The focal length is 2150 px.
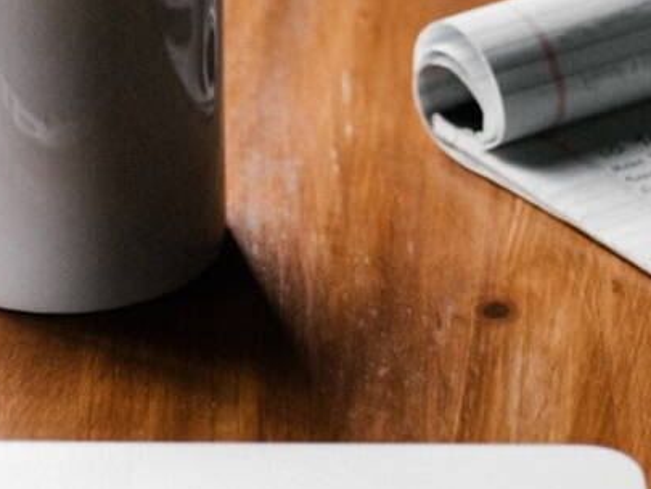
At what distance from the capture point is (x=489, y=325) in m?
0.67

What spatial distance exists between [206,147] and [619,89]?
0.20 m

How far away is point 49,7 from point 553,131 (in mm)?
255

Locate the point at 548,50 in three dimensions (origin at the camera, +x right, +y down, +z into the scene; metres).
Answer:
(0.08, -0.07, 0.78)

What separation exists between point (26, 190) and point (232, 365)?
0.26ft

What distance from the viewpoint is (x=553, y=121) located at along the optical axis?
78 centimetres

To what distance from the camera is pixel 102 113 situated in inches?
24.3

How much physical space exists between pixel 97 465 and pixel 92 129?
10cm

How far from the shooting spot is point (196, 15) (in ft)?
2.03

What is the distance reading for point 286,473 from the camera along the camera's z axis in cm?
57

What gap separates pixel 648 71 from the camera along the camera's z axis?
31.7 inches

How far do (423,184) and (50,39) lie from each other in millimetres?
196

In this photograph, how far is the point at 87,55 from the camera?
60cm

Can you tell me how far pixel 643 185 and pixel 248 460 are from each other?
232 mm

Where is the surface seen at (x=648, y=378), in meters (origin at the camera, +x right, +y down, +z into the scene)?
(0.10, 0.04, 0.64)

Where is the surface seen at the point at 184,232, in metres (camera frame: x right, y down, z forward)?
(-0.04, 0.00, 0.67)

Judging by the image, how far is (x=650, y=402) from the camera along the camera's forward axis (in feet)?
2.06

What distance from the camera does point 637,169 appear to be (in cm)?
76
